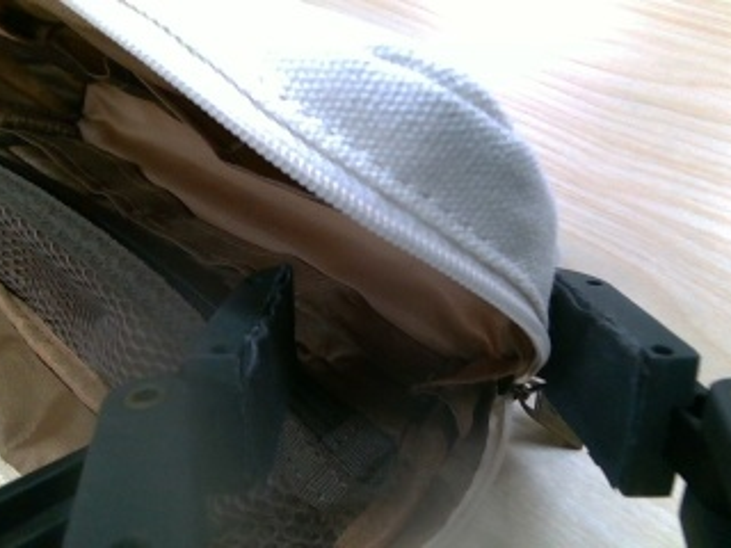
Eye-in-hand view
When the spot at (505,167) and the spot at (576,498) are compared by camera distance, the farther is the spot at (576,498).
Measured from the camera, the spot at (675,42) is 0.22 m away.
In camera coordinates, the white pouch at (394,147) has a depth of 0.07 m.
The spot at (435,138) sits 0.07 m from the camera.
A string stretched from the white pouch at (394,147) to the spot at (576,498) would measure 0.11 m.
